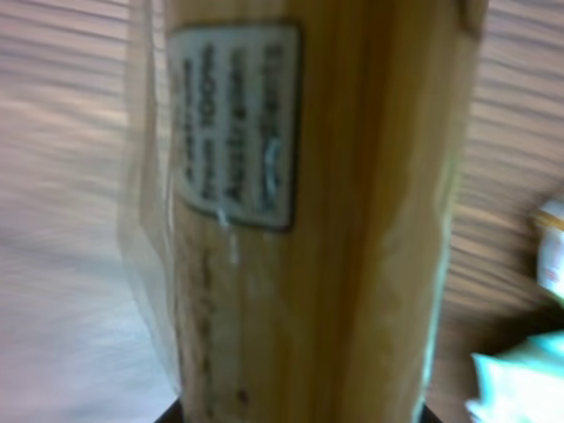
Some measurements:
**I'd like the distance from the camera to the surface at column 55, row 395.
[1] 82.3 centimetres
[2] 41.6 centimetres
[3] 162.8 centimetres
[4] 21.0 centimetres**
[4] 21.0 centimetres

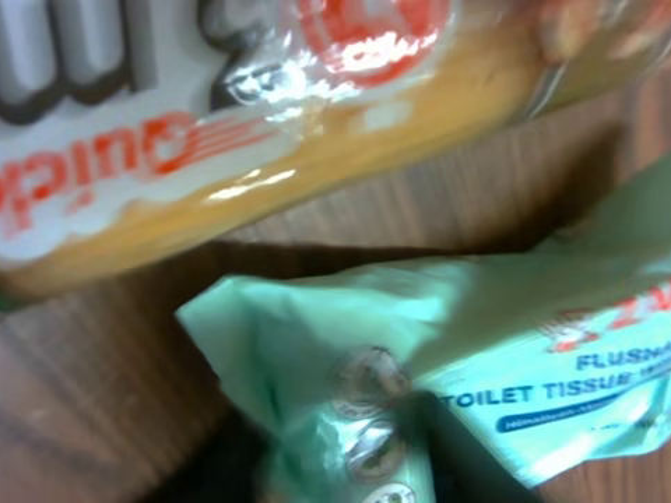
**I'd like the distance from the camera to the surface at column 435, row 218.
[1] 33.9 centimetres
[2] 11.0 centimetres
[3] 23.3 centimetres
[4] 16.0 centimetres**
[2] 11.0 centimetres

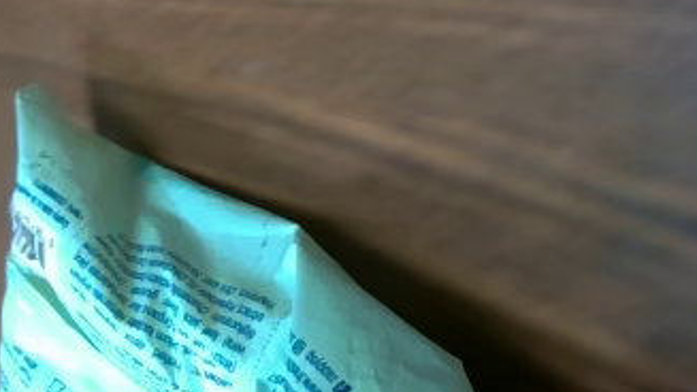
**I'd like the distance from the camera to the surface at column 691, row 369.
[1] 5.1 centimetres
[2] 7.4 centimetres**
[2] 7.4 centimetres

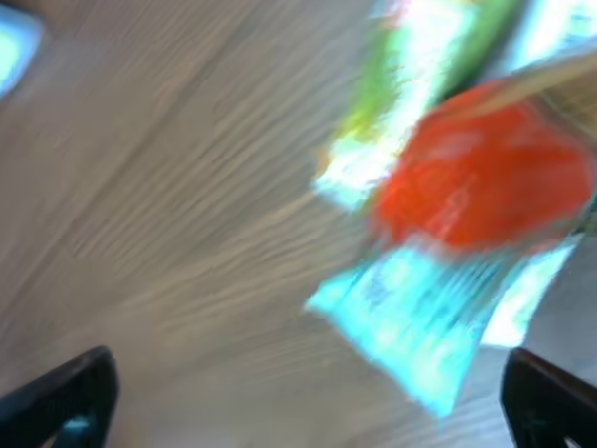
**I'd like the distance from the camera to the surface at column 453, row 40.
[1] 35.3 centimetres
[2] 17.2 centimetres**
[2] 17.2 centimetres

